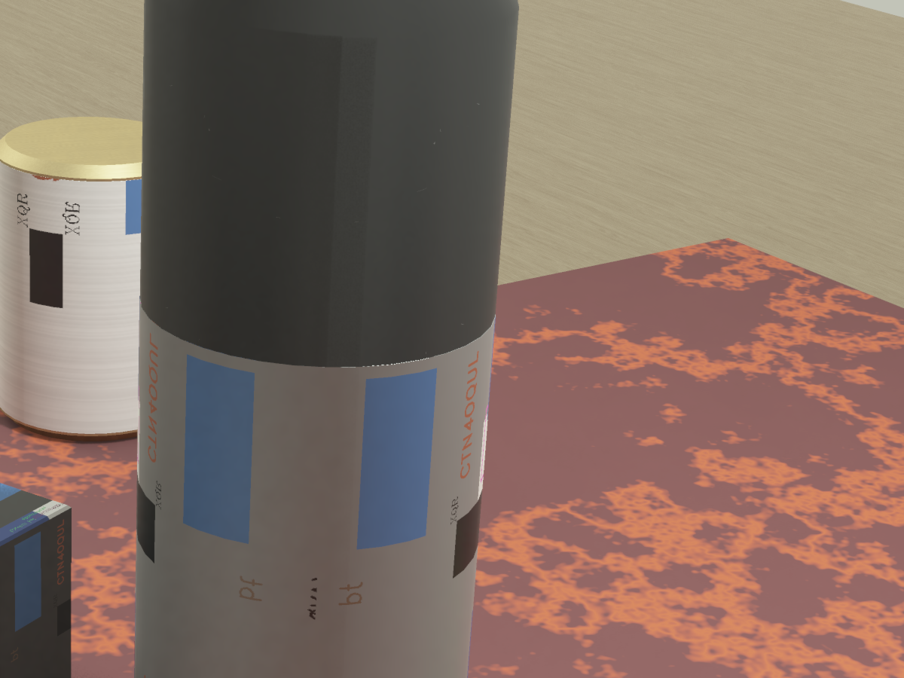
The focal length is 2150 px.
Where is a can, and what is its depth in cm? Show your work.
Position in the image: (71, 276)
Opposite edges: (71, 117), (71, 440)
Span in the image = 440 − 117 = 323 px
True span ≈ 12.5 cm
Distance from the camera = focal length × true span / span in the image = 2150 × 12.5 / 323 = 83.2 cm
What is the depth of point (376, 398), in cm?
49.9
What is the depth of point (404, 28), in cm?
47.0
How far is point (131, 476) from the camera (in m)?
0.796
